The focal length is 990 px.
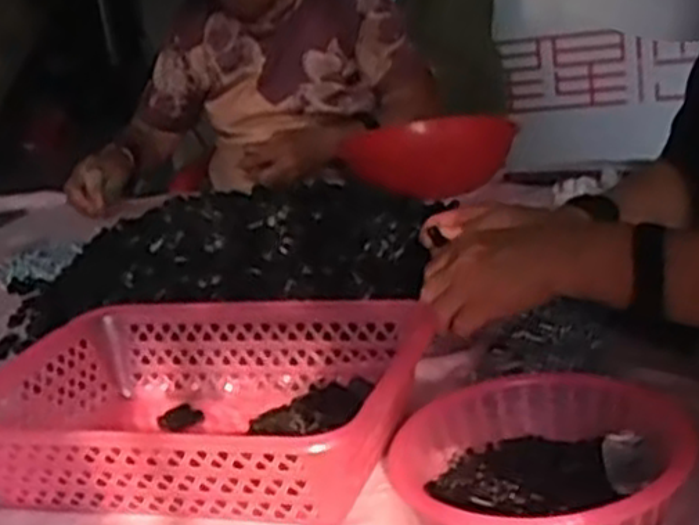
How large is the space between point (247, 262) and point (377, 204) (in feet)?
0.62

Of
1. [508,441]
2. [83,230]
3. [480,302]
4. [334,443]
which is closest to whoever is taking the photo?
[334,443]

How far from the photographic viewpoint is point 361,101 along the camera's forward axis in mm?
1442

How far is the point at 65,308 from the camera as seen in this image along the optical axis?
0.94 metres

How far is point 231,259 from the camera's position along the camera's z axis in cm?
90.7

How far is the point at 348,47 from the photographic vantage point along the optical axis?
1.42 meters

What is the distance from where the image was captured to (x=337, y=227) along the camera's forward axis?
962mm

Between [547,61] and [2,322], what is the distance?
4.834ft

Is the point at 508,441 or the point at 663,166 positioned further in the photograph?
the point at 663,166

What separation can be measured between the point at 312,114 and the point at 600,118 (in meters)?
1.02

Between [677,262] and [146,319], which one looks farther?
[146,319]

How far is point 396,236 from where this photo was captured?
97.4 centimetres

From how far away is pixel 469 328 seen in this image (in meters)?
0.76

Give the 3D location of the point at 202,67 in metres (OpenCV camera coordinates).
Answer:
(-0.215, -0.287, 1.468)

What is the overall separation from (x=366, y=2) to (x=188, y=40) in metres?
0.27

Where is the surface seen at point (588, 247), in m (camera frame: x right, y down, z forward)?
(0.173, -0.011, 0.706)

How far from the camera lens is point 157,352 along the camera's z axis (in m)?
0.78

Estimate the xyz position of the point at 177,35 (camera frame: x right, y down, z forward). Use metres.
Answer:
(-0.255, -0.338, 1.489)

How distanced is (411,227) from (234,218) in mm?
177

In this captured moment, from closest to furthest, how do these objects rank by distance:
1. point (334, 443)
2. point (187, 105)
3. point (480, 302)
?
point (334, 443) → point (480, 302) → point (187, 105)

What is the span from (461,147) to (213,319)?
62.3 centimetres

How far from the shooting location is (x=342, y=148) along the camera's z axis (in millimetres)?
1385

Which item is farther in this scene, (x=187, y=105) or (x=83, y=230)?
(x=187, y=105)
